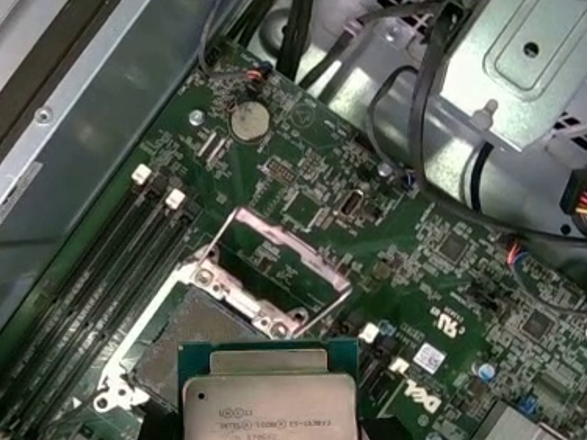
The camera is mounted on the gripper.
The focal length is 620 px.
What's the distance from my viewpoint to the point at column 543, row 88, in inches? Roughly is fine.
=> The point at column 543, row 88 lies at roughly 10 inches from the camera.
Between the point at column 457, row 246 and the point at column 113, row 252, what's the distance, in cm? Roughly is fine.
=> The distance of the point at column 457, row 246 from the point at column 113, row 252 is about 18 centimeters.
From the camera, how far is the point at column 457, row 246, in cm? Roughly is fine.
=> The range from the camera to the point at column 457, row 246 is 33 centimeters.
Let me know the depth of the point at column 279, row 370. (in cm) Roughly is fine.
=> From the lens, the point at column 279, row 370 is about 15 centimeters away.
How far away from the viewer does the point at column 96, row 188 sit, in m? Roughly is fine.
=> The point at column 96, row 188 lies at roughly 0.30 meters from the camera.
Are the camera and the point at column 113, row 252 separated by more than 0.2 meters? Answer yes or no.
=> Yes.
